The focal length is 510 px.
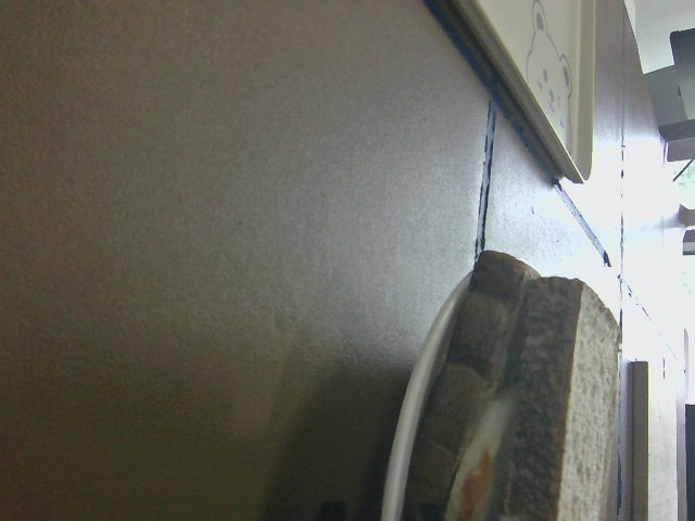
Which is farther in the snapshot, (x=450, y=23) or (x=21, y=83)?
(x=450, y=23)

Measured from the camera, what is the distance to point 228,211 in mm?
134

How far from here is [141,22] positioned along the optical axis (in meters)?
0.117

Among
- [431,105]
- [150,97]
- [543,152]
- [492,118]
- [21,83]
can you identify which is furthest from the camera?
[543,152]

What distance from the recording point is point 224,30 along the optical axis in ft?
0.444

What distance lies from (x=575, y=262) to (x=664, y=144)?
745 mm

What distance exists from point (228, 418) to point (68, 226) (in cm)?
6.1

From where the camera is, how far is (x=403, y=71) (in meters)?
0.210

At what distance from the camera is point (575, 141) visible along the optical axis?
1.377ft

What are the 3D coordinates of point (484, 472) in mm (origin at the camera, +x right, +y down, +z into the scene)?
(41, 63, 151)

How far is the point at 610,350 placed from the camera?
209mm

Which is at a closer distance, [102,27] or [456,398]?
[102,27]

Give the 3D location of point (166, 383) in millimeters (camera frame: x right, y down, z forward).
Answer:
(-42, 28, 117)

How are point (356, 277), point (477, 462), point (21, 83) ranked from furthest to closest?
point (356, 277) > point (477, 462) > point (21, 83)

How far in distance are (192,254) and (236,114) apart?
0.135 feet

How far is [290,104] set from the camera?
155mm

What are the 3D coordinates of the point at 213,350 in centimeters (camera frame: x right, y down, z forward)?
(-3.4, 2.2, 12.8)

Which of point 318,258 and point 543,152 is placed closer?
point 318,258

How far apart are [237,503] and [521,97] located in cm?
26.9

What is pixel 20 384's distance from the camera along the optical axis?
9.4cm

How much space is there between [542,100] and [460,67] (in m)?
0.133

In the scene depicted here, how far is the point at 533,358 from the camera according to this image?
0.510 ft

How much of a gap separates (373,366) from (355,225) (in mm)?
52
